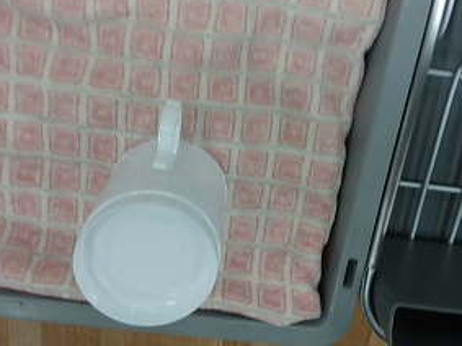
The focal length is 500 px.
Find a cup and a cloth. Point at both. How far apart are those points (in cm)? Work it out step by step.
Cup: pixel (146, 257), depth ≈ 23.4 cm
Cloth: pixel (257, 39), depth ≈ 28.5 cm
Offset in the image plane ≈ 12.4 cm
Depth offset = 28.5 − 23.4 = 5.1 cm
Total distance = √(offset in the image plane² + depth offset²) = √(12.4² + 5.1²) = 13.4 cm
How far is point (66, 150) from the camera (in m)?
0.297
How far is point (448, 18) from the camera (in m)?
0.329
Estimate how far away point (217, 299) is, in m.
0.304
